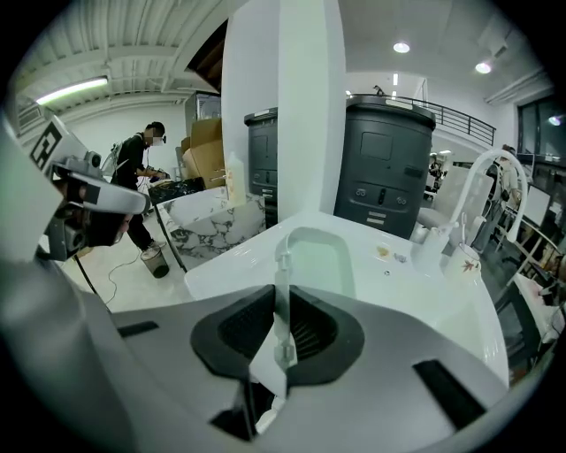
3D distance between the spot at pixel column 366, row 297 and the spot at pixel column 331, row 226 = 261mm.
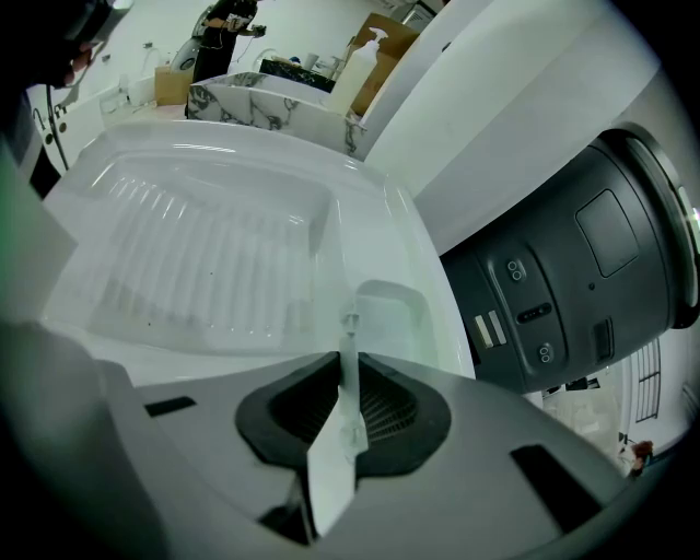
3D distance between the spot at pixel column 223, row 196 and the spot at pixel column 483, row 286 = 560mm.
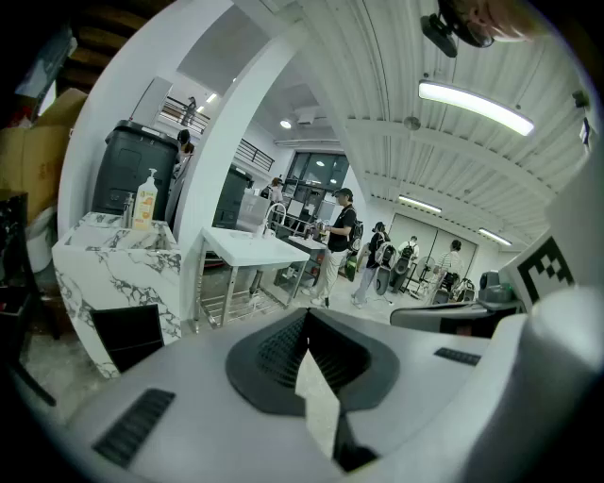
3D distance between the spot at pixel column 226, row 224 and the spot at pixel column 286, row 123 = 6305mm.
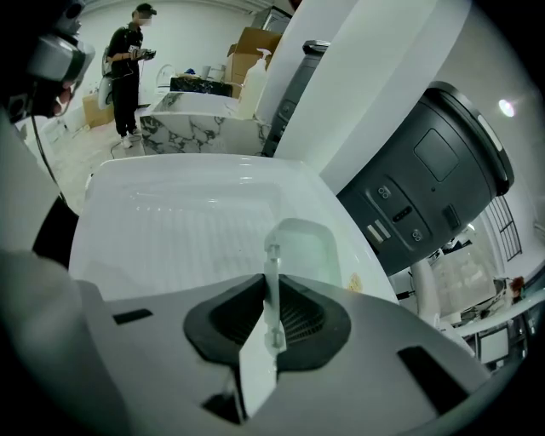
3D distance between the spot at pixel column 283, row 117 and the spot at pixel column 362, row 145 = 699mm.
